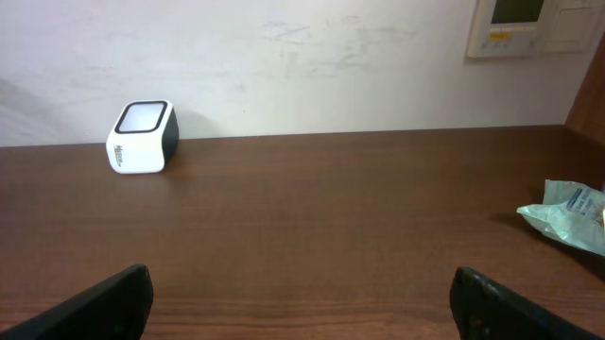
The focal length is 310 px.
Along the tool's pointing axis, how far past the tip is the green packet? Reply in plain English.

The approach depth from the fingertips to the green packet is about 8.0 inches.

Lateral offset, tool tip to the green packet? Reply in plain English.

The TCP must translate sideways to align with the green packet, by 11.1 inches right.

